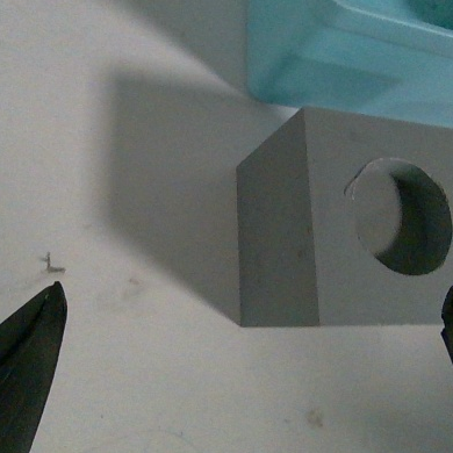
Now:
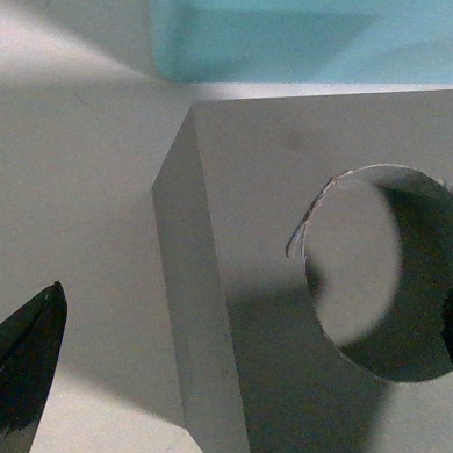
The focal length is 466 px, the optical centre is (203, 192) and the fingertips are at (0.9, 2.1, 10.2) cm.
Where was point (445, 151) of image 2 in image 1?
[434, 159]
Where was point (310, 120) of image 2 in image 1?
[364, 127]
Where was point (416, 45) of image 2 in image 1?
[420, 102]
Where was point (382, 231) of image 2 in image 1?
[393, 201]
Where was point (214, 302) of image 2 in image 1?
[298, 213]
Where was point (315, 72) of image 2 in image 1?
[360, 106]
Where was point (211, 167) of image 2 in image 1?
[311, 139]
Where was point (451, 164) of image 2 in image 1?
[436, 167]
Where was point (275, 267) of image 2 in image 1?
[338, 197]
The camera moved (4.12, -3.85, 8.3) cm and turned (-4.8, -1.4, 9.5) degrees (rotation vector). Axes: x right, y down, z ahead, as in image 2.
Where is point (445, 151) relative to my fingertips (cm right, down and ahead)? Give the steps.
Same point in image 1: (434, 159)
Lens distortion: small
With the camera's turn undone = (434, 159) rotated by (4.8, 1.4, -9.5) degrees = (439, 79)
Shift in y = 79 - 151 = -72 px
Pixels from centre = 79 - 192 = -113 px
Depth = (focal length · move down - pixels from centre · move ahead) / shift = (466 · (-3.85) - (-113) · 8.3) / (-72) = (-1794.1 - (-937.9)) / (-72) = -856.2 / (-72) = 11.9 cm
Right of the camera = (x - centre x) · depth / focal length = (445 - 203) · 11.9 / 466 = 6.2 cm
Down from the camera = (y - centre y) · depth / focal length = (151 - 192) · 11.9 / 466 = -1.0 cm
Offset = (right, down, depth) - fingertips = (6.2, -1.0, 11.9) - (0.9, 2.1, 10.2) = (5.3, -3.1, 1.7) cm
Is that point where the fingertips would close? no
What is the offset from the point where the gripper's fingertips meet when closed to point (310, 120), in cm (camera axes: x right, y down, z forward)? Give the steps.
Same point in image 1: (364, 127)
Lens distortion: small
With the camera's turn undone = (364, 127) rotated by (4.8, 1.4, -9.5) degrees = (363, 59)
Shift in y = 59 - 120 = -61 px
Pixels from centre = 59 - 192 = -133 px
Depth = (focal length · move down - pixels from centre · move ahead) / shift = (466 · (-3.85) - (-133) · 8.3) / (-61) = (-1794.1 - (-1103.9)) / (-61) = -690.2 / (-61) = 11.3 cm
Right of the camera = (x - centre x) · depth / focal length = (310 - 203) · 11.3 / 466 = 2.6 cm
Down from the camera = (y - centre y) · depth / focal length = (120 - 192) · 11.3 / 466 = -1.7 cm
Offset = (right, down, depth) - fingertips = (2.6, -1.7, 11.3) - (0.9, 2.1, 10.2) = (1.7, -3.8, 1.1) cm
Is that point where the fingertips would close? no
